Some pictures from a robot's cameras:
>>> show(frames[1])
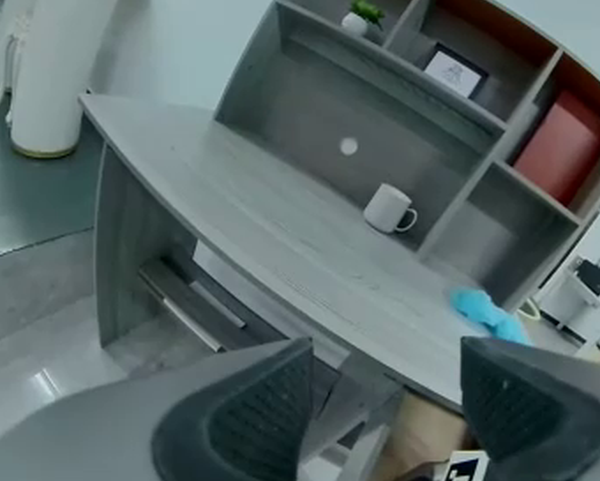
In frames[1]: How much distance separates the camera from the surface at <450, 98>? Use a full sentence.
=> The range from the camera to the surface at <450, 98> is 43.4 cm.
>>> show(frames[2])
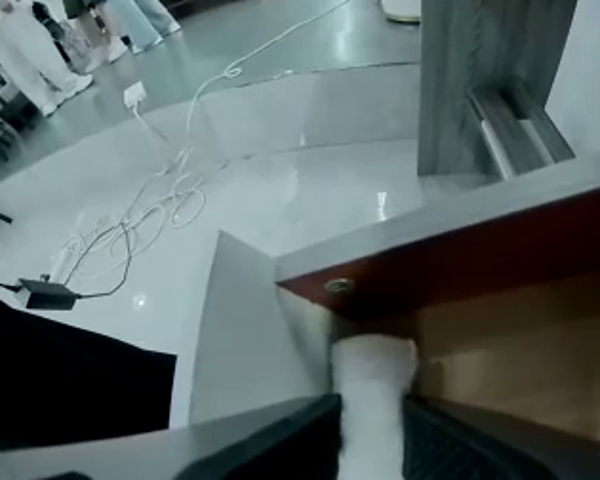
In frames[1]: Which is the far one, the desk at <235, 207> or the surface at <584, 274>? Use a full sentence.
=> Of the desk at <235, 207> and the surface at <584, 274>, the one sitting further away is the surface at <584, 274>.
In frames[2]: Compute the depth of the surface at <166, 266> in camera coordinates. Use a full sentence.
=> Along the camera's viewing axis, the surface at <166, 266> is 97.9 cm out.
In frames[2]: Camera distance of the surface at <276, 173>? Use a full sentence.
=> The image puts the surface at <276, 173> at a depth of 107.6 cm.
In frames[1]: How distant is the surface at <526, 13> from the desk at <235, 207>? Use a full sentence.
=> Going straight from the desk at <235, 207> to the surface at <526, 13> covers 79.9 cm.
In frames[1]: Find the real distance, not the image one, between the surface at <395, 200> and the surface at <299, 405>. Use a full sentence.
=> As the crow flies, the surface at <395, 200> to the surface at <299, 405> is 53.6 cm.
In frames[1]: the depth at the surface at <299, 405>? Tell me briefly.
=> The camera depth at the surface at <299, 405> is 9.1 cm.
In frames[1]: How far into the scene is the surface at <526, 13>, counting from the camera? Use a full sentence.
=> The range from the camera to the surface at <526, 13> is 34.7 cm.
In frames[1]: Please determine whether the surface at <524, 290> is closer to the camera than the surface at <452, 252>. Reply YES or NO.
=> YES
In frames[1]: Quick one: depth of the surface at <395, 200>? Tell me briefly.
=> The surface at <395, 200> is at a depth of 56.0 cm.
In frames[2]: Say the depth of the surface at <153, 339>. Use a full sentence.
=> Relative to the camera, the surface at <153, 339> sits at a depth of 84.3 cm.
